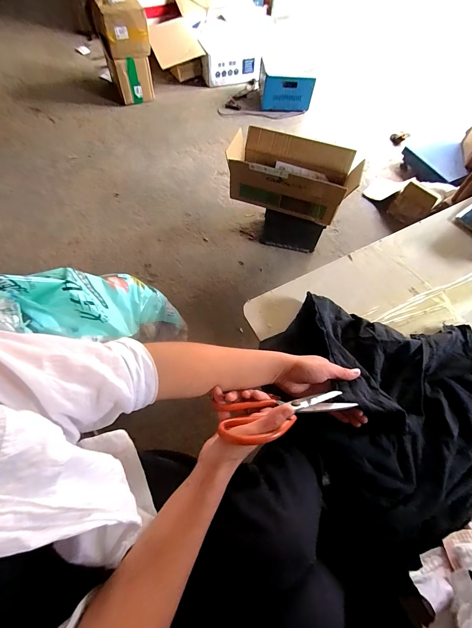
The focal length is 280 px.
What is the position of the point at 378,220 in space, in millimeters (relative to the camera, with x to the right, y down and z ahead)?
(635, -416, 1252)

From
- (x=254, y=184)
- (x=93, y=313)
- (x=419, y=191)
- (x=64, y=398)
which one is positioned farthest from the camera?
(x=419, y=191)

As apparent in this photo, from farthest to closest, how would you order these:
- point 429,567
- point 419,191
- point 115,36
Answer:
point 115,36
point 419,191
point 429,567

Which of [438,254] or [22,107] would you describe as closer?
[438,254]

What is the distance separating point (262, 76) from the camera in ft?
5.035

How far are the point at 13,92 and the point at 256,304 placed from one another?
84.99 inches

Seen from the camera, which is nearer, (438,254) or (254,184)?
(438,254)

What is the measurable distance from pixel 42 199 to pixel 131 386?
132.6 cm

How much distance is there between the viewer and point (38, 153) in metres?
1.444

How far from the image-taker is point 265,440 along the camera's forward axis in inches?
12.54

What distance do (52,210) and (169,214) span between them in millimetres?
516

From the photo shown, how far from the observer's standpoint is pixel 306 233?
1.061 m

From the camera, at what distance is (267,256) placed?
115.2 centimetres

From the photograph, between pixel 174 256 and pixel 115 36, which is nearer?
pixel 174 256

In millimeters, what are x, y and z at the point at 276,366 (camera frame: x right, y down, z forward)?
(62, 81, 432)

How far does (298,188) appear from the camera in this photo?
890mm

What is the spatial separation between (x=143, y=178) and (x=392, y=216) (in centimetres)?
114.4

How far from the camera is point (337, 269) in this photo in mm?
601

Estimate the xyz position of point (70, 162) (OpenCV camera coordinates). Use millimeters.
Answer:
(-835, -765, 1419)

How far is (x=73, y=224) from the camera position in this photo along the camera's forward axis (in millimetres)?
1229

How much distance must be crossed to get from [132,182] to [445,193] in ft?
4.433

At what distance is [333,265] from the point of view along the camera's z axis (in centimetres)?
60.6

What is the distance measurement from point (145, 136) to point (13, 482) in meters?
1.727
